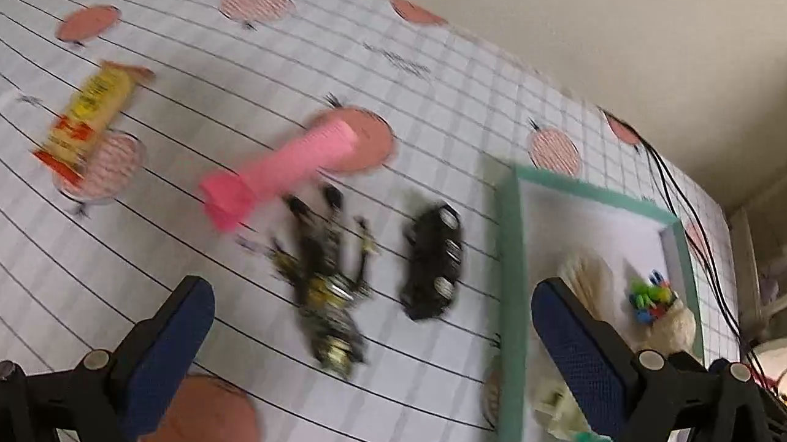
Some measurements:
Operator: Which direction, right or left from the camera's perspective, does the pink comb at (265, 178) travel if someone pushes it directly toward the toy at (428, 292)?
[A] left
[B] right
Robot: B
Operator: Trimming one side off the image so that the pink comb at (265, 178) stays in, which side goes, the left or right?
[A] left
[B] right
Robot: B
